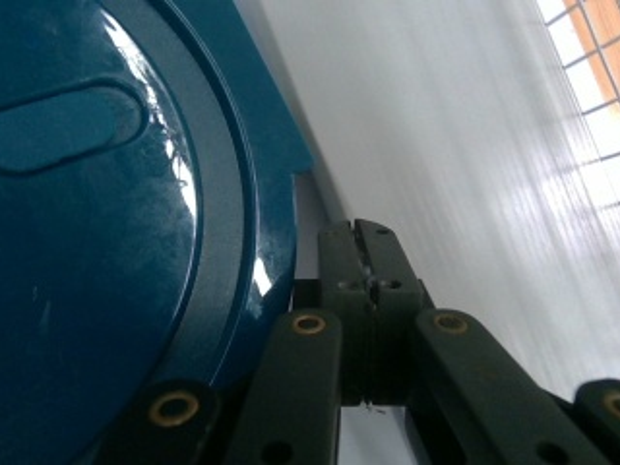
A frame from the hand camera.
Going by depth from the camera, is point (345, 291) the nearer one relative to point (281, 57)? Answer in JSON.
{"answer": true}
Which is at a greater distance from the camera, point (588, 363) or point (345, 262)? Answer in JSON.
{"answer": "point (588, 363)"}
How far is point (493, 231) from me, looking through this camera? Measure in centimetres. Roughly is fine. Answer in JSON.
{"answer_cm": 18}
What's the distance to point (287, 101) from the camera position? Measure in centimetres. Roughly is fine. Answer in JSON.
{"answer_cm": 16}
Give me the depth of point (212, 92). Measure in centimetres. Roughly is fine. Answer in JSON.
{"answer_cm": 9}
